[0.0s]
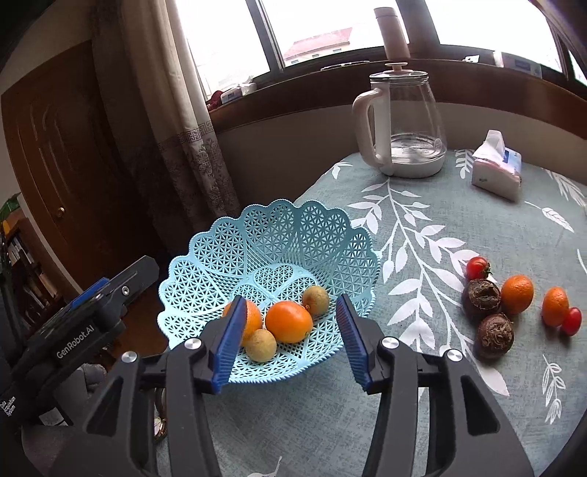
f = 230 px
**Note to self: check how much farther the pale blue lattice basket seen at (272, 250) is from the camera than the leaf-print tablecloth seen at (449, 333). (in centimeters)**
The offset in depth of the pale blue lattice basket seen at (272, 250) relative to the leaf-print tablecloth seen at (449, 333) is 13.4 centimetres.

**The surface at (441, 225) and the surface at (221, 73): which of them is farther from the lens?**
Between the surface at (441, 225) and the surface at (221, 73), the object deeper in the scene is the surface at (221, 73).

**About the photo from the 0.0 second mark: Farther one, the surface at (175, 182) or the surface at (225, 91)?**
Out of the surface at (175, 182) and the surface at (225, 91), the one further from the camera is the surface at (175, 182).

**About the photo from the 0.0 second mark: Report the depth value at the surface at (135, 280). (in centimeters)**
The surface at (135, 280) lies at roughly 11.3 centimetres from the camera.

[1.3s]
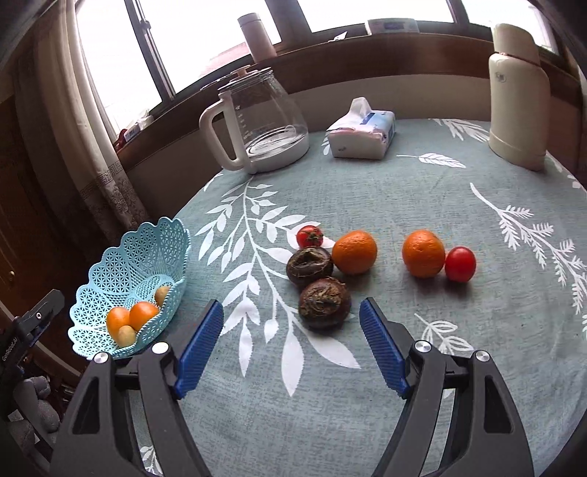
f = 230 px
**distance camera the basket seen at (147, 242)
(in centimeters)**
The basket seen at (147, 242) sits 29.0 centimetres from the camera.

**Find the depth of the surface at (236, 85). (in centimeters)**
The estimated depth of the surface at (236, 85) from the camera is 31.1 centimetres.

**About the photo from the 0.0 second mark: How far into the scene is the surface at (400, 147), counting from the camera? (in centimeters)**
Measured from the camera, the surface at (400, 147) is 34.5 centimetres away.

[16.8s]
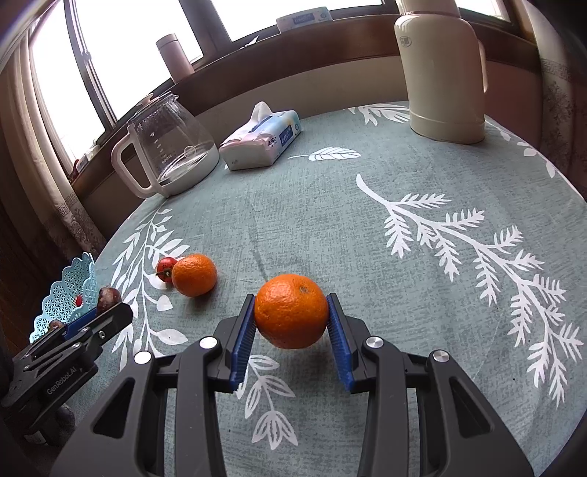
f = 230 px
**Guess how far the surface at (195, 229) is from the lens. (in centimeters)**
The distance from the camera to the surface at (195, 229) is 25.9 centimetres.

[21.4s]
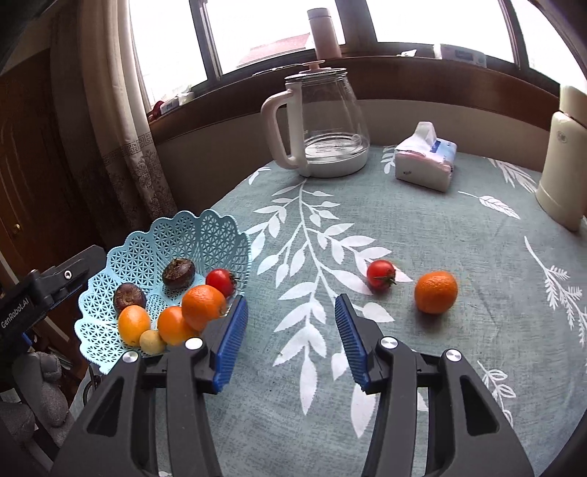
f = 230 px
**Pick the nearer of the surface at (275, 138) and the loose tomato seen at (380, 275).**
Of the surface at (275, 138) and the loose tomato seen at (380, 275), nearest the camera position is the loose tomato seen at (380, 275).

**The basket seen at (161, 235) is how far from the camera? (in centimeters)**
The basket seen at (161, 235) has a depth from the camera of 26.7 centimetres.

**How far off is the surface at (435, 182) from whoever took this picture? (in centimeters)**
The camera is separated from the surface at (435, 182) by 28.4 centimetres.

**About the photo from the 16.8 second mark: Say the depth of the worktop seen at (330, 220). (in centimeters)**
The camera is separated from the worktop seen at (330, 220) by 19.3 centimetres.

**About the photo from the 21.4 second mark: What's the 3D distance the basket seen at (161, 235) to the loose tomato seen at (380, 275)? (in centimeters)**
The straight-line distance between the basket seen at (161, 235) and the loose tomato seen at (380, 275) is 26.8 centimetres.

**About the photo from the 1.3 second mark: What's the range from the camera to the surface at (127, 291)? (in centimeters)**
The camera is separated from the surface at (127, 291) by 26.6 centimetres.

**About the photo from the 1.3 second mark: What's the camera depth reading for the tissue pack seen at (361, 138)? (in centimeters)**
Seen from the camera, the tissue pack seen at (361, 138) lies at a depth of 31.0 centimetres.

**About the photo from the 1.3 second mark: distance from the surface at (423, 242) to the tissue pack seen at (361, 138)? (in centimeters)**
From the surface at (423, 242) to the tissue pack seen at (361, 138) it is 22.5 centimetres.

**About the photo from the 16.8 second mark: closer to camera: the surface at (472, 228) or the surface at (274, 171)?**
The surface at (472, 228) and the surface at (274, 171) differ in depth, and the closer of them is the surface at (472, 228).

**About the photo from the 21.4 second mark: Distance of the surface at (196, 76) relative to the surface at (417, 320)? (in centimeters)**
The Euclidean distance from the surface at (417, 320) to the surface at (196, 76) measures 100.3 centimetres.

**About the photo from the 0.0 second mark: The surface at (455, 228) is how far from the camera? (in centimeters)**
The surface at (455, 228) lies at roughly 23.2 centimetres from the camera.

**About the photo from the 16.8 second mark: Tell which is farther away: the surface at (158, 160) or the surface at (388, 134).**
Of the two, the surface at (158, 160) and the surface at (388, 134), the farther is the surface at (158, 160).

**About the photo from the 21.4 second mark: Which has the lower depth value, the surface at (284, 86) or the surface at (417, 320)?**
Comparing the surface at (284, 86) and the surface at (417, 320), the smaller distance from the camera belongs to the surface at (417, 320).

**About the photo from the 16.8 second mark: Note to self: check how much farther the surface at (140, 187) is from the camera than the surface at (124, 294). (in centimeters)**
Measured from the camera, the surface at (140, 187) sits behind the surface at (124, 294) by 12.5 centimetres.

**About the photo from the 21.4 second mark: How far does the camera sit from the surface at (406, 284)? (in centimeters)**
The distance between the camera and the surface at (406, 284) comes out to 19.2 centimetres.

